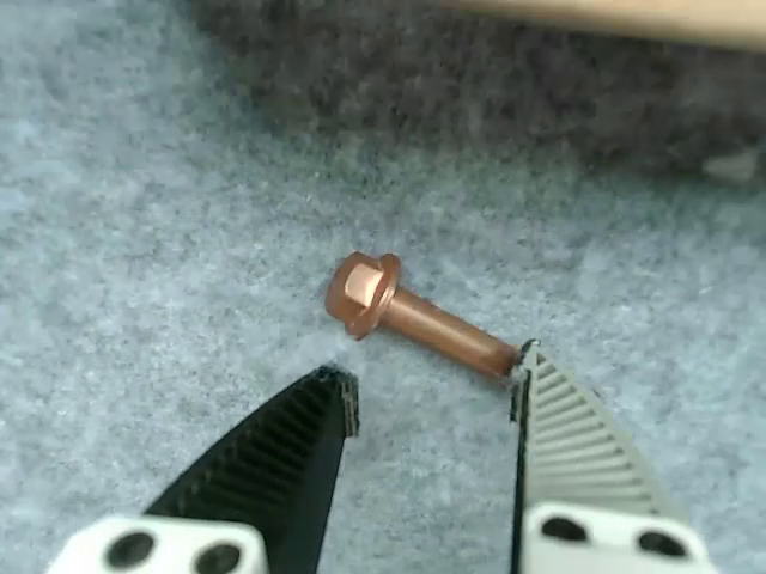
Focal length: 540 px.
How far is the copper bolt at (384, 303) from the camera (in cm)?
12.2
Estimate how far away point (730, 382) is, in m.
0.122
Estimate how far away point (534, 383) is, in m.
0.109
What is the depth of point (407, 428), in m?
0.134
